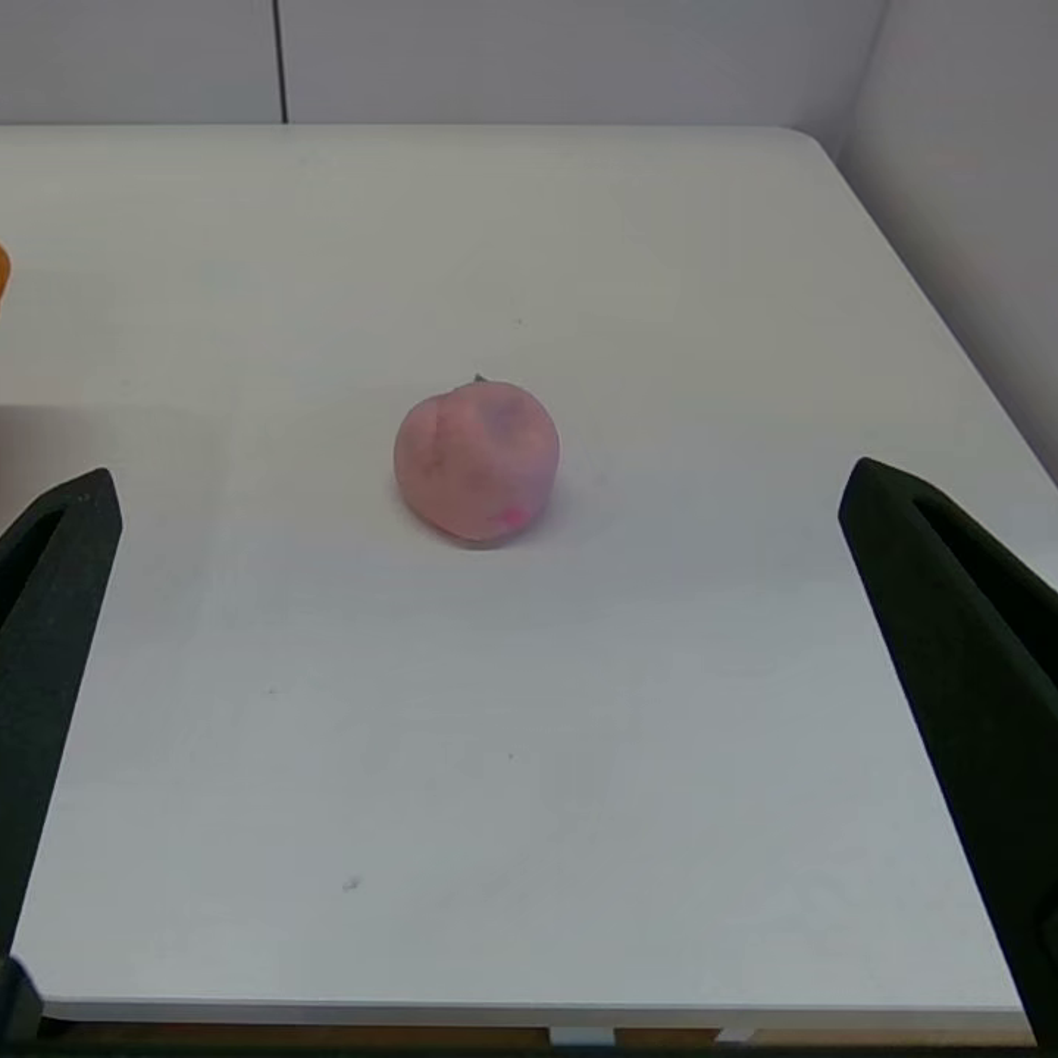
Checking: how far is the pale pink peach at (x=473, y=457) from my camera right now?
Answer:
About 14 in.
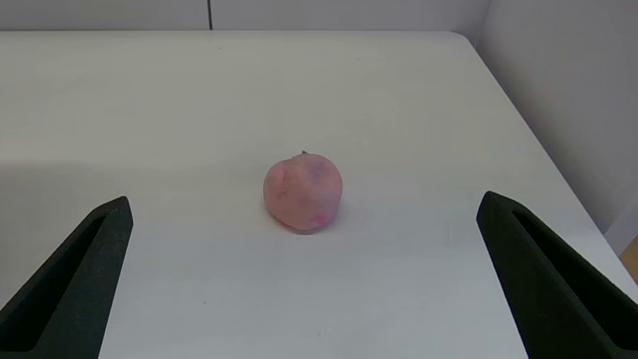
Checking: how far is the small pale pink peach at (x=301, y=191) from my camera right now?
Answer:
About 14 in.
